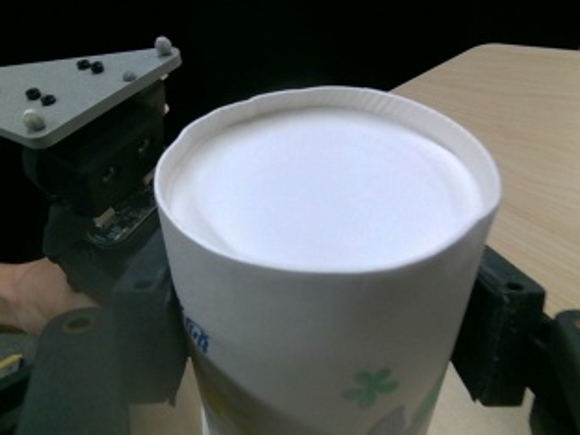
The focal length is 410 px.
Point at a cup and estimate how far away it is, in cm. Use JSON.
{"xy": [326, 279], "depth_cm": 5.1}
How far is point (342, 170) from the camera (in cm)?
7.2
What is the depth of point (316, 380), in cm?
6.1
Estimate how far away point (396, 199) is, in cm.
6.6
